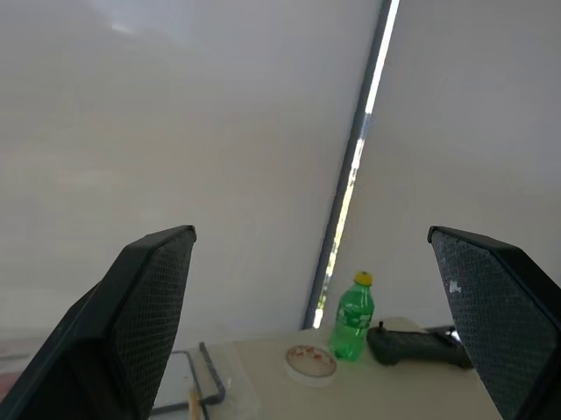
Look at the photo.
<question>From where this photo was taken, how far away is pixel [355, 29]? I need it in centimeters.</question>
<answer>82.3 cm</answer>
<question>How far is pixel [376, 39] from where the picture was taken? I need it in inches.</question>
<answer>32.2 in</answer>
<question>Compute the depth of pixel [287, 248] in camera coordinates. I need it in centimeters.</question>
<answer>88.7 cm</answer>
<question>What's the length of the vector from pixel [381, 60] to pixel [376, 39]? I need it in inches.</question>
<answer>2.0 in</answer>
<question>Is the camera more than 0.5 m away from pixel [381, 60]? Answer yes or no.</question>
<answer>yes</answer>
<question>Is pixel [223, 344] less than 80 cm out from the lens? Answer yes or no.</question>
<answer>yes</answer>
